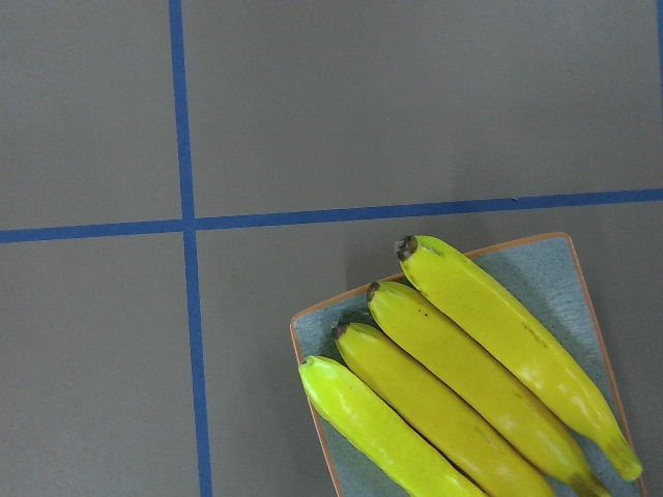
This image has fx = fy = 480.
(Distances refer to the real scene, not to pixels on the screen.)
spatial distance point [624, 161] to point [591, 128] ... 39 mm
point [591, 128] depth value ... 403 mm
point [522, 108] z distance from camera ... 402 mm
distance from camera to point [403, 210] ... 401 mm
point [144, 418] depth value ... 399 mm
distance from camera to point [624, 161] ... 404 mm
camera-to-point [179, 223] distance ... 398 mm
